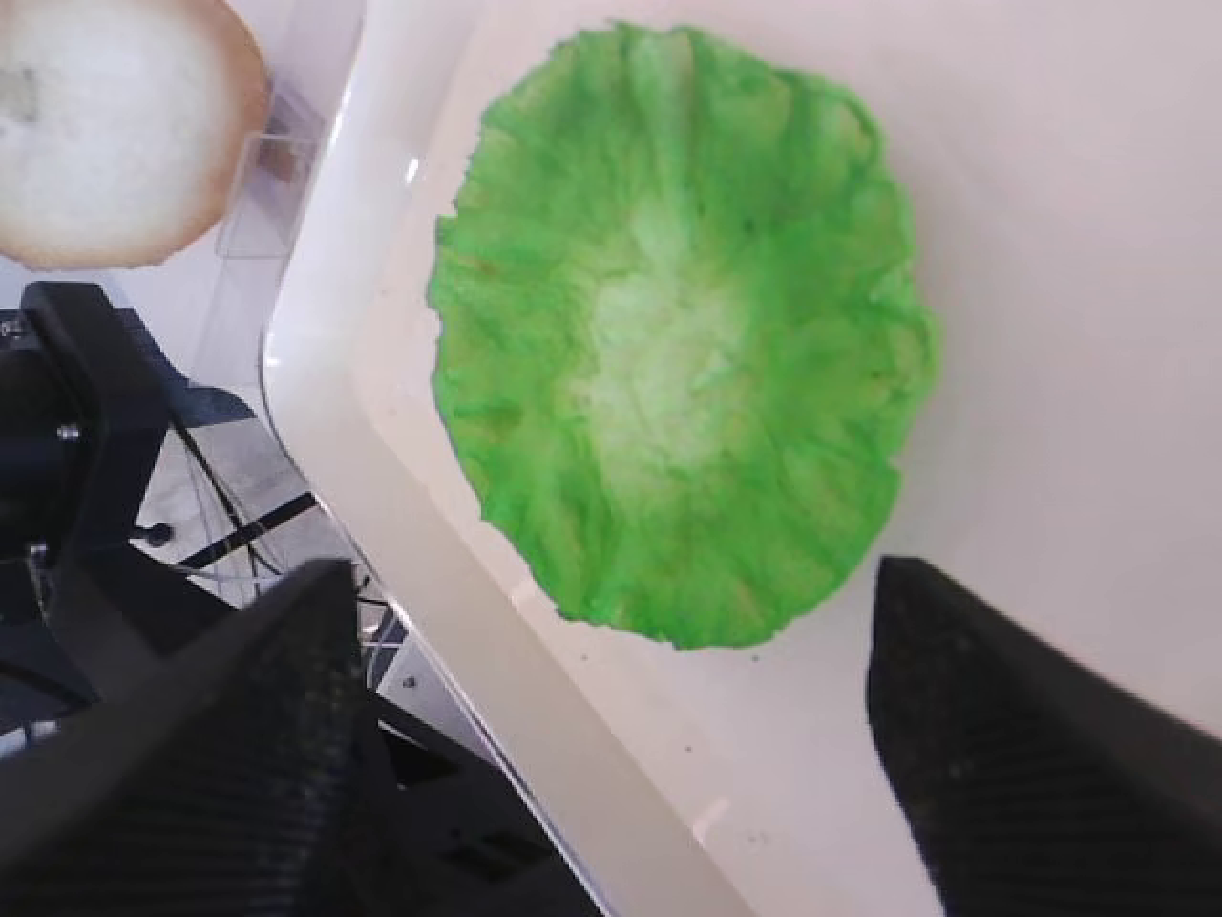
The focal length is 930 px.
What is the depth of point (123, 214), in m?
0.279
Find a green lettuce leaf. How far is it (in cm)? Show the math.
Pixel: (690, 354)
Opposite edges: (583, 620), (763, 62)
Size in the image = √((763 - 583)² + (620 - 62)²) = 586 px
Actual size ≈ 11.8 cm
Depth = focal length · actual size / size in the image = 930 · 11.8 / 586 = 18.7 cm
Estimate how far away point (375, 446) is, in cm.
28.5
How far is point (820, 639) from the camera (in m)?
0.198
